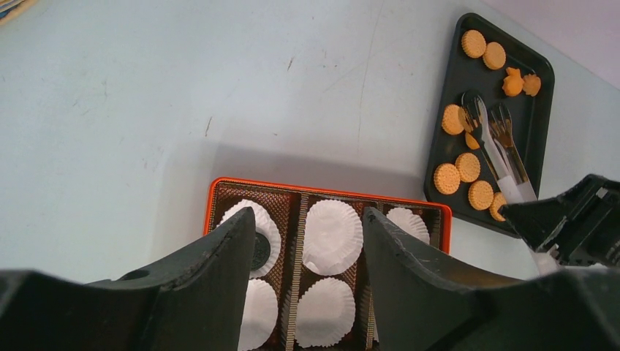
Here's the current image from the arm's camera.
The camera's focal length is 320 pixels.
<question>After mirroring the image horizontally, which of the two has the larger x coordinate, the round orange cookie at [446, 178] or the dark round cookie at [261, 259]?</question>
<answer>the dark round cookie</answer>
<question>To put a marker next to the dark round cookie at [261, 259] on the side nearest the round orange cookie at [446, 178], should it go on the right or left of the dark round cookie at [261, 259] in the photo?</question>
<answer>right</answer>
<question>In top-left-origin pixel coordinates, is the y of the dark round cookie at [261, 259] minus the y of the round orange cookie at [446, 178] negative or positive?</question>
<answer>positive</answer>
